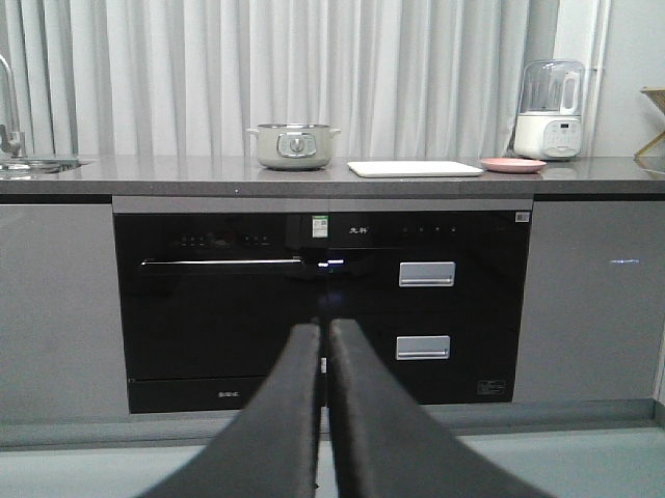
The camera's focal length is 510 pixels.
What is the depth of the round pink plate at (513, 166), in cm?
148.9
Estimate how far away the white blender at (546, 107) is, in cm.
181.2
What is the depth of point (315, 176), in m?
1.465
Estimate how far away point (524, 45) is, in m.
1.931
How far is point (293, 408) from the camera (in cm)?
8.0
